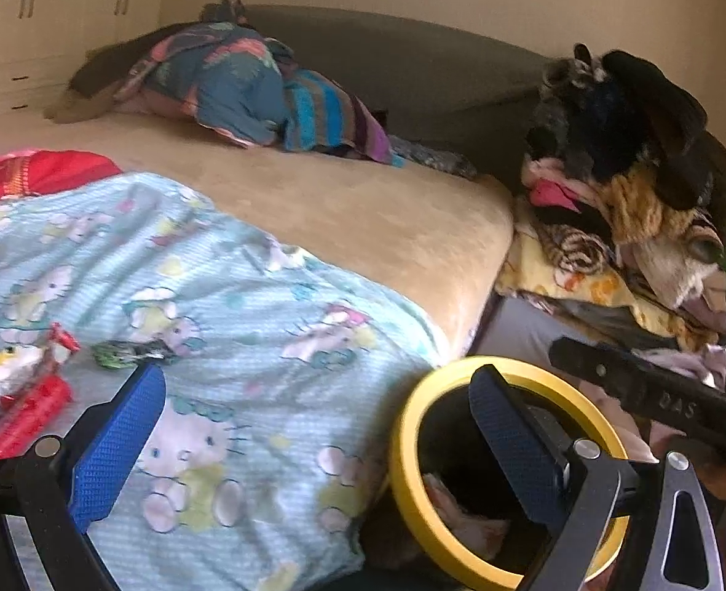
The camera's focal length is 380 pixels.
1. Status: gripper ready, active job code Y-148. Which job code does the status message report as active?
Job code Y-148
2. Distance from camera: which is greater, the spot at pixel x=506, y=393 or the light-blue cartoon blanket at x=223, y=301?
the light-blue cartoon blanket at x=223, y=301
3. Please report the distance between the lens and the red wrapper at x=32, y=407.
7.7 inches
4. Roughly how far is the spot at pixel x=227, y=58 from the spot at pixel x=344, y=464 in the actual scene?
44.4 inches
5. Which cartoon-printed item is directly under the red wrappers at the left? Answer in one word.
Blanket
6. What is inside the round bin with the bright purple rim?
The rim is yellow, not purple; crumpled material is inside.
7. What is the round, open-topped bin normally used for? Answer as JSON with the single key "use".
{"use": "holding trash"}
8. Tell me how far it is between the light-blue cartoon blanket at x=223, y=301 and the red wrapper at x=32, y=407.
9.3 inches
